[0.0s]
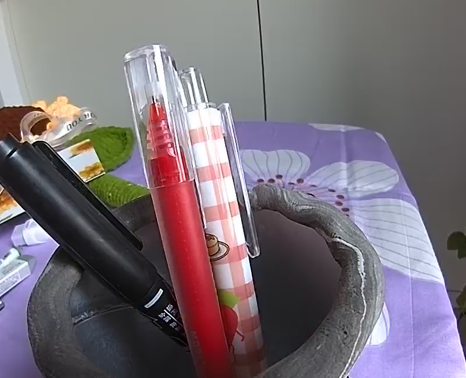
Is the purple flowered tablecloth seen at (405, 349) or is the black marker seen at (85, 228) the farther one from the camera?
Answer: the purple flowered tablecloth
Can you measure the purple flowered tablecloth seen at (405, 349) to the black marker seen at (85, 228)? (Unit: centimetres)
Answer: about 15.7 cm
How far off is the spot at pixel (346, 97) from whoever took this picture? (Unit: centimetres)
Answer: about 62.2 cm
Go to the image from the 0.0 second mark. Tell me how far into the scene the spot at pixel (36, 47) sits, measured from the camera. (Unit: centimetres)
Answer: about 65.9 cm
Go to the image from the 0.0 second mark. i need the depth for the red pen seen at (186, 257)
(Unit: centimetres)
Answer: about 7.4 cm
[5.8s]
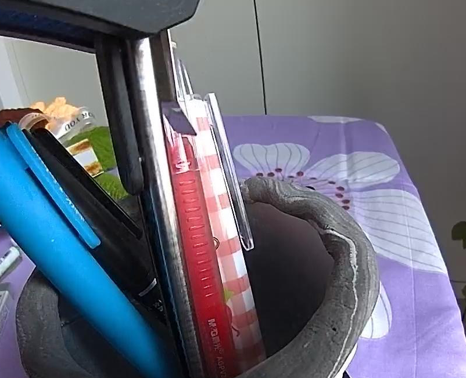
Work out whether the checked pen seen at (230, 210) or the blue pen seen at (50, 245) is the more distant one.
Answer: the checked pen
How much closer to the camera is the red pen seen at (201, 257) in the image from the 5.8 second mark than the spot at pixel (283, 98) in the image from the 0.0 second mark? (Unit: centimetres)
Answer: 57.1 cm
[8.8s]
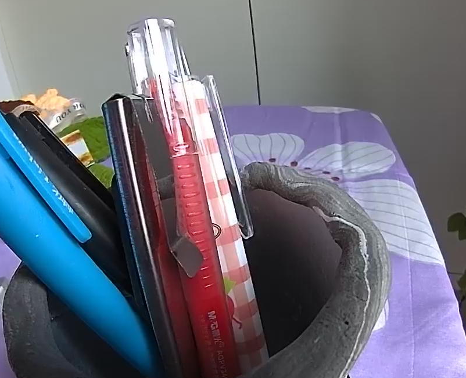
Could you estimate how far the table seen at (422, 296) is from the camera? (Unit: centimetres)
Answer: about 16.6 cm
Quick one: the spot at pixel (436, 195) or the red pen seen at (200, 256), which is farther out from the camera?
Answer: the spot at pixel (436, 195)
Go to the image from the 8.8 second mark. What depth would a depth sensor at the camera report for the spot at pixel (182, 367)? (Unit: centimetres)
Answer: about 6.7 cm
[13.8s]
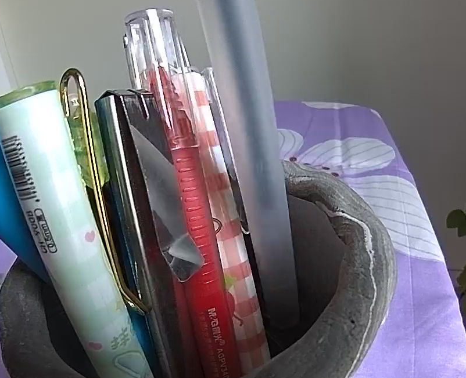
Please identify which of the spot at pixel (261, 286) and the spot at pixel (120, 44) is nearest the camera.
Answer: the spot at pixel (261, 286)
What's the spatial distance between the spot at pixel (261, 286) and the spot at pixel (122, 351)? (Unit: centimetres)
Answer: about 3.3 cm
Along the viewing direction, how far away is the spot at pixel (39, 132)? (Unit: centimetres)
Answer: about 4.3 cm
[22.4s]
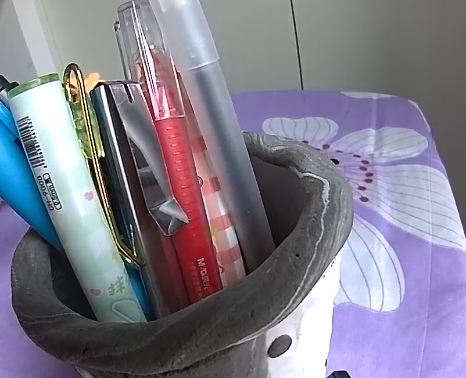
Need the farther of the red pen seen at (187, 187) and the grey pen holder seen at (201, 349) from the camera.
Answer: the red pen
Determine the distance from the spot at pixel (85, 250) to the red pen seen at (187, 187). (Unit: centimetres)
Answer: about 2.6 cm
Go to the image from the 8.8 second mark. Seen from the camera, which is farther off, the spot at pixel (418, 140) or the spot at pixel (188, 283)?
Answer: the spot at pixel (418, 140)
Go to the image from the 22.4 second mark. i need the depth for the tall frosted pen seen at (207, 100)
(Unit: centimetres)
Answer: about 7.3 cm
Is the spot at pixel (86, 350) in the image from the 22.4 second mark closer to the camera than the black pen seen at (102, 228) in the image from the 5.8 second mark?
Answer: yes
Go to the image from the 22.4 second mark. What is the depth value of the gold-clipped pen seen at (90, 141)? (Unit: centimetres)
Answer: about 6.9 cm
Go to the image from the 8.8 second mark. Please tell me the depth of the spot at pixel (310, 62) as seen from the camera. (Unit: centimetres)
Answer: about 60.6 cm
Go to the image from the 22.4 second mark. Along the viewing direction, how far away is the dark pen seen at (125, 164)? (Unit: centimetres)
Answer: about 7.4 cm
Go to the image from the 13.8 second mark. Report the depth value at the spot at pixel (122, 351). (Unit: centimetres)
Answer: about 5.5 cm
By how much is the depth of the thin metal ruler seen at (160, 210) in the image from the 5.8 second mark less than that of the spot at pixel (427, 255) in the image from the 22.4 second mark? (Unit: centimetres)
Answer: 10.5 cm
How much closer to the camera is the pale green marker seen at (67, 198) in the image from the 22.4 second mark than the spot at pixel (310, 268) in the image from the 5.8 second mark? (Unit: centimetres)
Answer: 2.2 cm
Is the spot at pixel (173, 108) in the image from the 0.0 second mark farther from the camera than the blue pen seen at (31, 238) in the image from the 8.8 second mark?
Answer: yes
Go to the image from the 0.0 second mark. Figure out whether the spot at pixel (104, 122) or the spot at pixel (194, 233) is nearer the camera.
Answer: the spot at pixel (194, 233)
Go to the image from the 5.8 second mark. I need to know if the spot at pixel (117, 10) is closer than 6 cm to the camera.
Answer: yes
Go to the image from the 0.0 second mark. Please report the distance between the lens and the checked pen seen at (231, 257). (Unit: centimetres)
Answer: about 8.3 cm
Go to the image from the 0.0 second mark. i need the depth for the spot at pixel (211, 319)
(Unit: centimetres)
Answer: about 7.6 cm
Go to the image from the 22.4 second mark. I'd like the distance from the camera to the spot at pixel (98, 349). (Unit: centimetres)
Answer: about 4.6 cm
